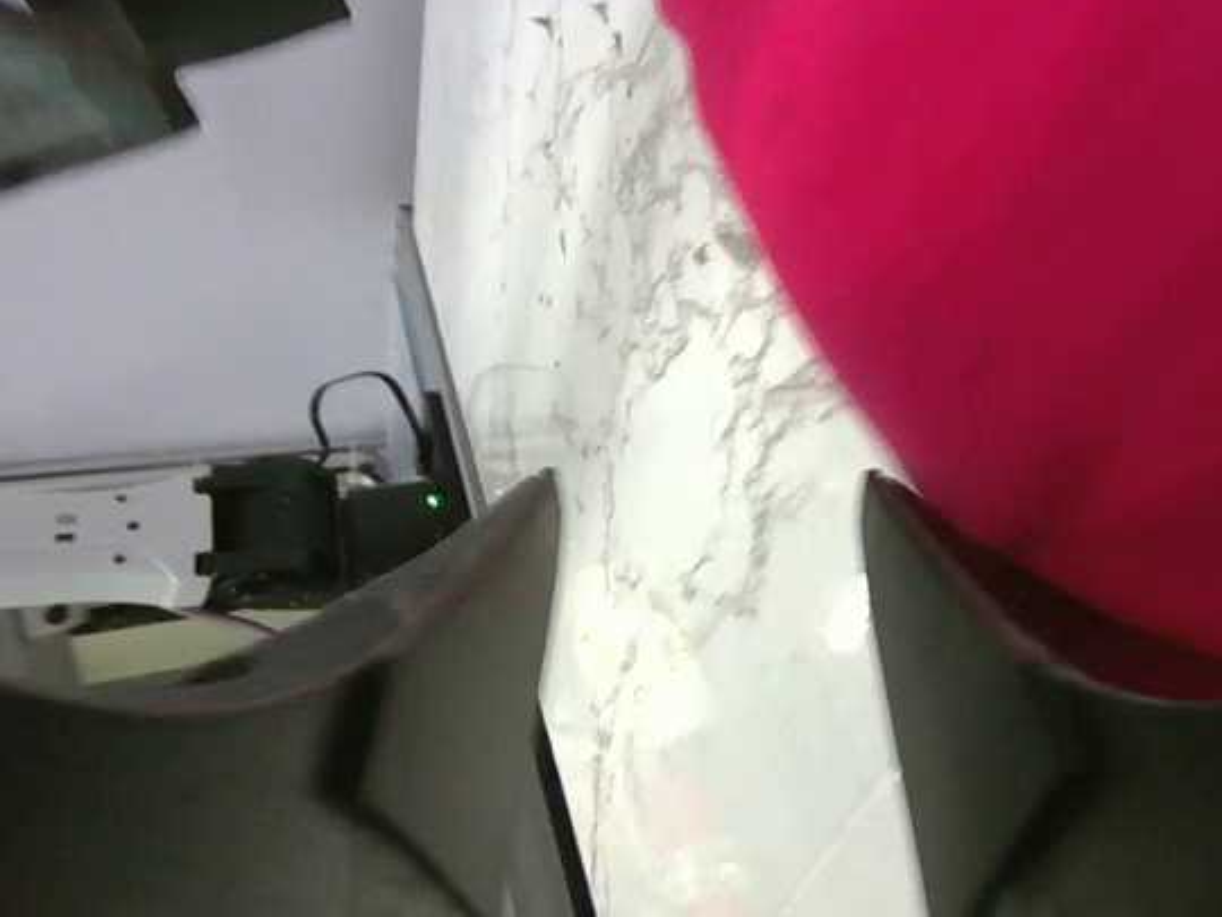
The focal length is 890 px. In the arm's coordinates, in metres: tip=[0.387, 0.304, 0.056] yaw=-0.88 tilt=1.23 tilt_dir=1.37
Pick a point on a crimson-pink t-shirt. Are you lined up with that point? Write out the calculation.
Crimson-pink t-shirt: at (1078, 112)
Going straight down, the gripper lands at: (890, 479)
Offset right in the image ≈ 0.049 m
Offset up in the image ≈ 0.058 m
Image right, in the arm's axes = (cos(yaw), sin(yaw)) = (cos(-0.88), sin(-0.88)) = (0.637, -0.771)
Image up, in the arm's axes = (-sin(yaw), cos(yaw)) = (0.771, 0.637)
Move = offset right × image right + offset up × image up = 0.049 × (0.637, -0.771) + 0.058 × (0.771, 0.637) = (0.076, -0.001) m
Goal = tip + move = (0.387, 0.304) + (0.076, -0.001) = (0.463, 0.303) m
Length of the move = √(0.076² + (-0.001)²) = 0.076 m
Lined up (within 0.02 m)? 0.076 ≥ 0.02, so no
